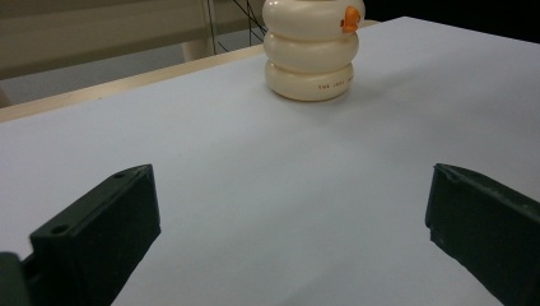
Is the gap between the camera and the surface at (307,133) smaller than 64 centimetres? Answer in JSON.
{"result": true}
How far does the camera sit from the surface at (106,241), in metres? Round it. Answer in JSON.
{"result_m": 0.06}
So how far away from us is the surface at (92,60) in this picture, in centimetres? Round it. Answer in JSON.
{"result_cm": 144}
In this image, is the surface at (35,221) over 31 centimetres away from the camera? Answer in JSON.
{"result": false}
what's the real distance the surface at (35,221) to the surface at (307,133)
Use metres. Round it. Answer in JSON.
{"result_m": 0.22}
